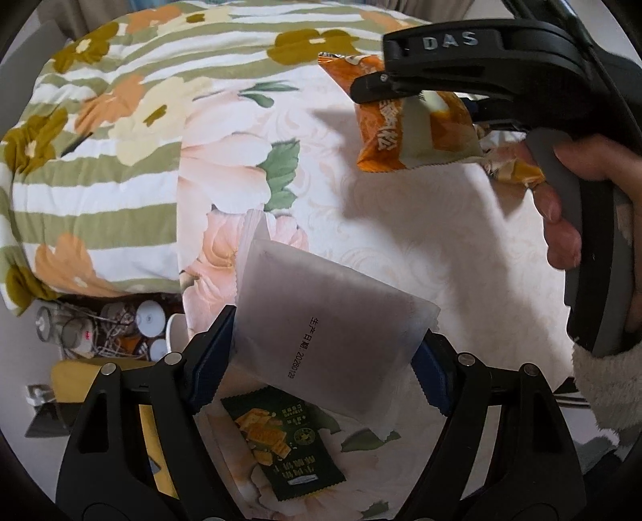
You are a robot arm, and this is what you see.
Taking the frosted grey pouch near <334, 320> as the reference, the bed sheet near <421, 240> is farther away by 96 millimetres.
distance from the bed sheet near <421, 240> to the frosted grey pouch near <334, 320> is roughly 127 millimetres
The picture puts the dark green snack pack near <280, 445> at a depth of 124 millimetres.
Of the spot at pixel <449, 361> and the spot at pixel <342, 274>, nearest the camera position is the spot at pixel <449, 361>.
